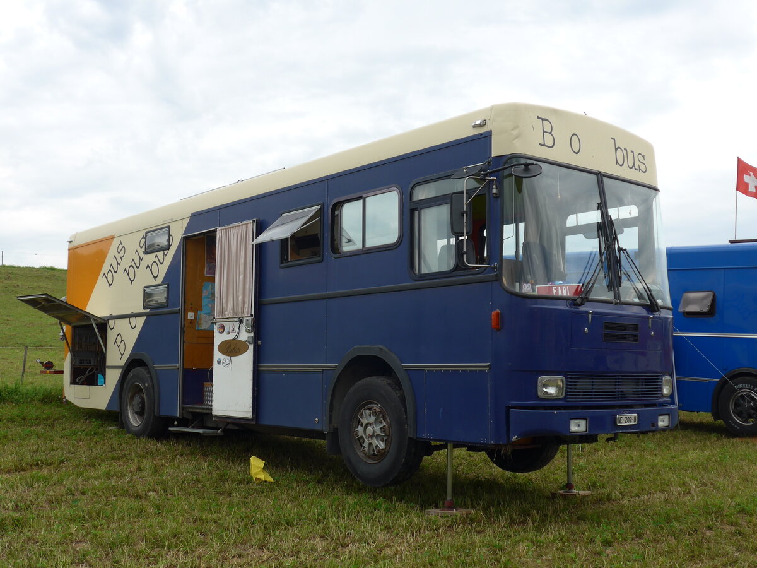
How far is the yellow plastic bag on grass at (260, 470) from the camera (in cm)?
828.1
